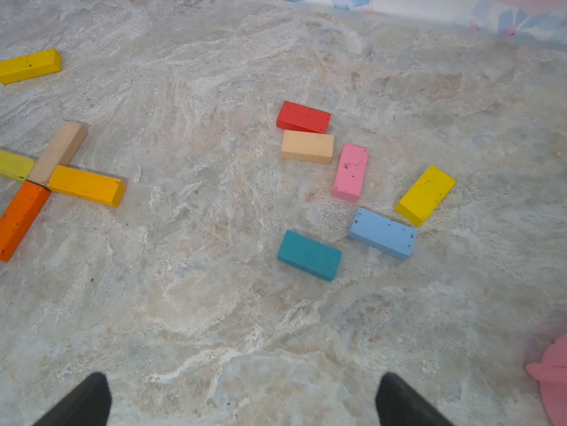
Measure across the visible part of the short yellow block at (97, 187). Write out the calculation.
Physical size ≈ 9.4 cm
Edges: (50, 176), (123, 194)
Apparent size = sqrt((123 - 50)^2 + (194 - 176)^2) = 75 px
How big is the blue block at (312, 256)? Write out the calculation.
Physical size ≈ 6.0 cm
Edges: (281, 244), (337, 267)
Apparent size = sqrt((337 - 281)^2 + (267 - 244)^2) = 61 px
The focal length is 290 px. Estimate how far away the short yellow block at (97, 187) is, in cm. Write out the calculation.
Depth = focal length * physical size / apparent size = 290 * 9.4 / 75 = 36.3 cm
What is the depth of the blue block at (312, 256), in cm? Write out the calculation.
Depth = focal length * physical size / apparent size = 290 * 6.0 / 61 = 28.5 cm
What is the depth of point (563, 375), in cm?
22.6
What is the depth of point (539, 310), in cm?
27.2
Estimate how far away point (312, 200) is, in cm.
32.9
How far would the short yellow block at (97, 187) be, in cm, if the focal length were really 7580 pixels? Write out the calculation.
Depth = focal length * physical size / apparent size = 7580 * 9.4 / 75 = 950.0 cm
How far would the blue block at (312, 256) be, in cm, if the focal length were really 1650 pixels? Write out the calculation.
Depth = focal length * physical size / apparent size = 1650 * 6.0 / 61 = 162.3 cm
